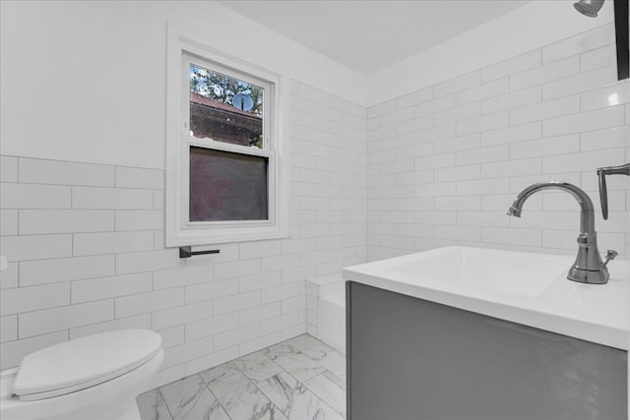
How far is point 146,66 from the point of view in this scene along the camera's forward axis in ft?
5.31

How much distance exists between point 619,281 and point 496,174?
1410 millimetres

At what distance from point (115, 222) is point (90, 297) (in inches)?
14.9

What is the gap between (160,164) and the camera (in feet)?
5.47

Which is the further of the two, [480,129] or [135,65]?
[480,129]

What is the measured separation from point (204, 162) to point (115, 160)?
0.52 metres

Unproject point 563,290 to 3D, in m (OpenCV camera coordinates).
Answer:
(0.57, 0.18, 0.68)

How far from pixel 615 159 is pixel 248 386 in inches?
92.9

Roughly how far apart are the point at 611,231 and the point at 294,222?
189 centimetres

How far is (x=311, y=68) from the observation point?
244 cm

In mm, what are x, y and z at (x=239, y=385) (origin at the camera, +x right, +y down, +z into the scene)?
(-429, 997, 1688)

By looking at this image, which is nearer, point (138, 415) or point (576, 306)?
point (576, 306)

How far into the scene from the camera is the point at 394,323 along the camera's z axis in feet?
2.42

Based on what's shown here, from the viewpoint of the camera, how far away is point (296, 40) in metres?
2.31

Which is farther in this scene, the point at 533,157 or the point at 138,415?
the point at 533,157

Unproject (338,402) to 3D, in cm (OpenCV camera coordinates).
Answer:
(12, 100, 154)

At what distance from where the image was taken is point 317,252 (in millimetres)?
2465

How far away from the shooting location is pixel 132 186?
61.8 inches

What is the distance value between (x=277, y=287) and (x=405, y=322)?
160 cm

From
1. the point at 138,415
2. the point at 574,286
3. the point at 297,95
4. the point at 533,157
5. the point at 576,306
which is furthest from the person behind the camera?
the point at 297,95

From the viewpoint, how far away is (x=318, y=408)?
1499 mm

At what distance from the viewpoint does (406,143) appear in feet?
8.36

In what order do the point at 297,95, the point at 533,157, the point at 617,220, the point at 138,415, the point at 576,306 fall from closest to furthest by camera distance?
the point at 576,306
the point at 138,415
the point at 617,220
the point at 533,157
the point at 297,95
